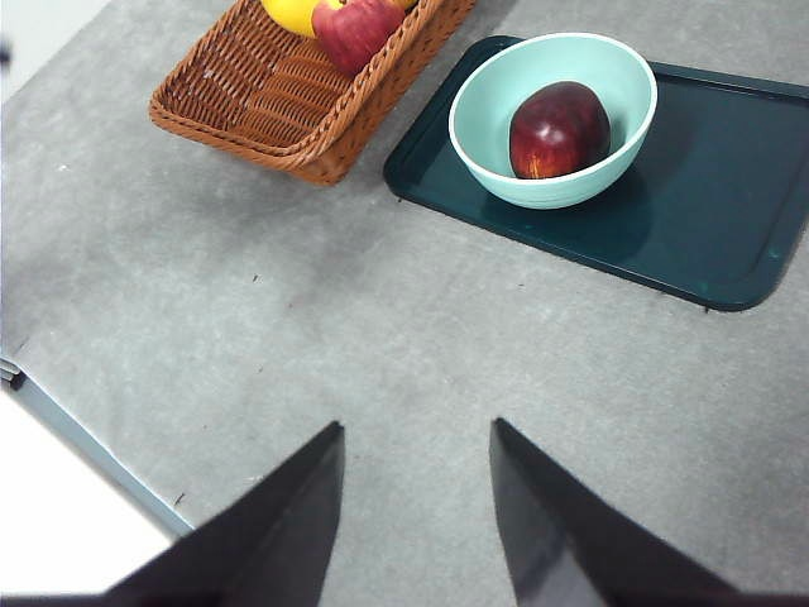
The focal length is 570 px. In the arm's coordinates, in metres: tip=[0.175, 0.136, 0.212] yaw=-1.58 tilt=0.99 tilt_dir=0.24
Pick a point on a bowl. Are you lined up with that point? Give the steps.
Bowl: pixel (599, 62)
Where the gripper would land if it went straight down: (550, 570)
Offset right in the picture ≈ 0.071 m
Offset up in the picture ≈ 0.278 m
Picture right, in the arm's axes = (cos(yaw), sin(yaw)) = (cos(-1.58), sin(-1.58)) = (-0.009, -1.000)
Picture up, in the arm's axes = (-sin(yaw), cos(yaw)) = (1.000, -0.009)
Move = offset right × picture right + offset up × picture up = 0.071 × (-0.009, -1.000) + 0.278 × (1.000, -0.009) = (0.277, -0.074) m
New position = tip + move = (0.175, 0.136) + (0.277, -0.074) = (0.452, 0.062) m
Length of the move = √(0.277² + (-0.074)²) = 0.287 m
Lined up (within 0.02 m)? 0.287 ≥ 0.02, so no
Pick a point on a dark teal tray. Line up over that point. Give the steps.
Dark teal tray: pixel (700, 224)
Where the gripper would land if it went straight down: (550, 570)
Offset right in the picture ≈ 0.109 m
Offset up in the picture ≈ 0.180 m
Picture right, in the arm's axes = (cos(yaw), sin(yaw)) = (cos(-1.58), sin(-1.58)) = (-0.009, -1.000)
Picture up, in the arm's axes = (-sin(yaw), cos(yaw)) = (1.000, -0.009)
Move = offset right × picture right + offset up × picture up = 0.109 × (-0.009, -1.000) + 0.180 × (1.000, -0.009) = (0.179, -0.111) m
New position = tip + move = (0.175, 0.136) + (0.179, -0.111) = (0.354, 0.025) m
Length of the move = √(0.179² + (-0.111)²) = 0.211 m
Lined up to begin with (within 0.02 m)? 0.211 ≥ 0.02, so no
